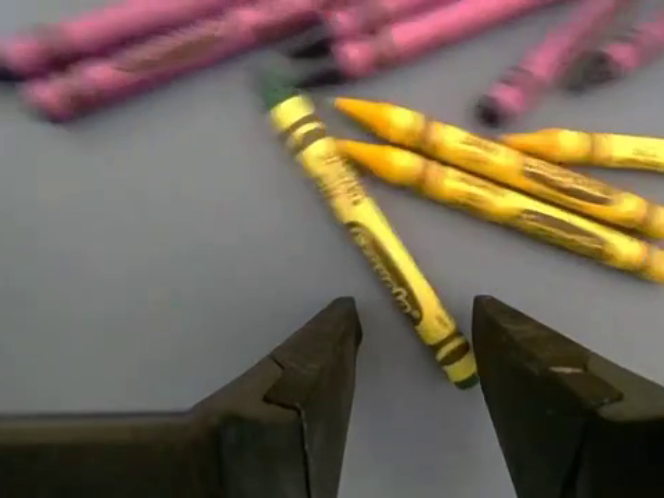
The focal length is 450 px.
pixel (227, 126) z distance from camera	111 millimetres
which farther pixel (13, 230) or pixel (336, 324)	pixel (13, 230)
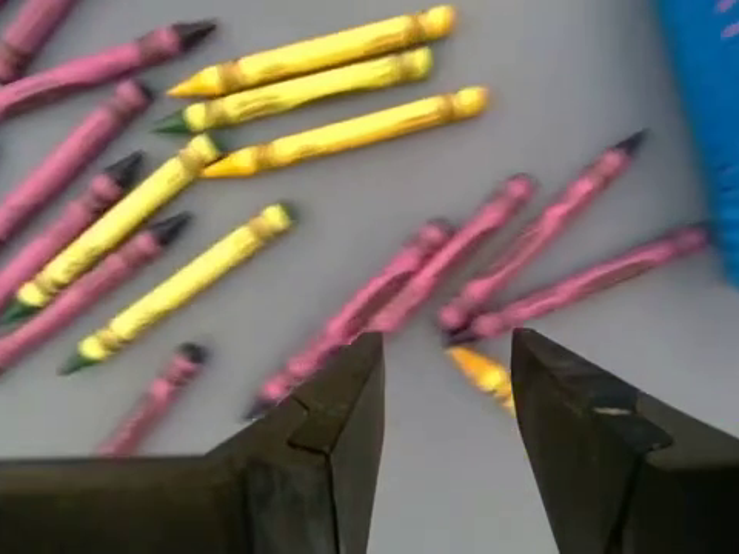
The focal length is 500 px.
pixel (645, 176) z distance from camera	163 millimetres
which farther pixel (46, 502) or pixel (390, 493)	pixel (390, 493)
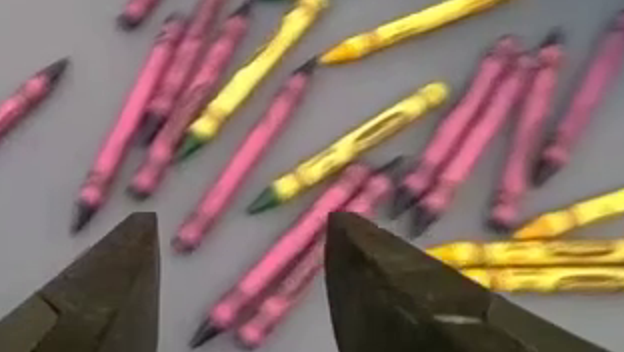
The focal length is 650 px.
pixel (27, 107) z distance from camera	226 millimetres
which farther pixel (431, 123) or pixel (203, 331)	pixel (431, 123)
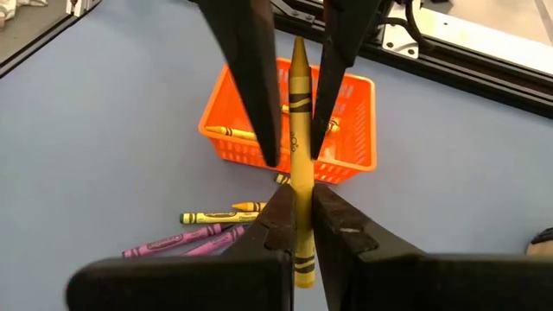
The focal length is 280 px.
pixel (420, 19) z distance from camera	457 millimetres
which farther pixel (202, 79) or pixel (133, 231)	pixel (202, 79)
